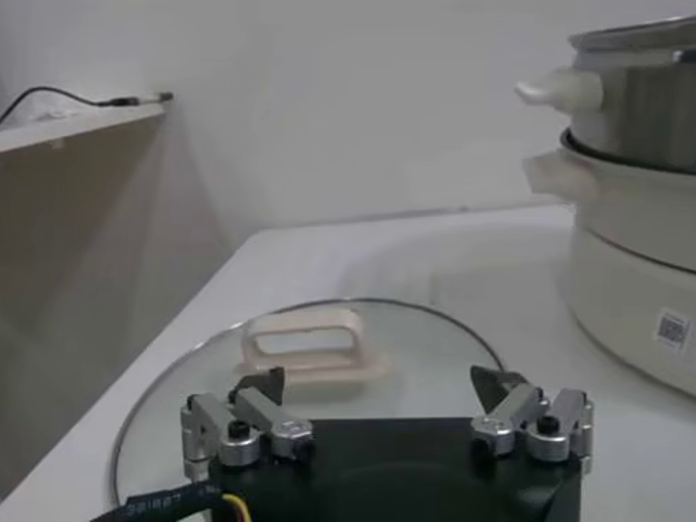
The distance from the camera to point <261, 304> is 50.7 centimetres.
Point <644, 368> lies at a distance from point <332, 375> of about 21.1 centimetres.
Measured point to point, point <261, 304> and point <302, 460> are 37.4 centimetres apart.
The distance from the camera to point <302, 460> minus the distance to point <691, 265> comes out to -12.1 centimetres.
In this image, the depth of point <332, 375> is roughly 32.1 centimetres.
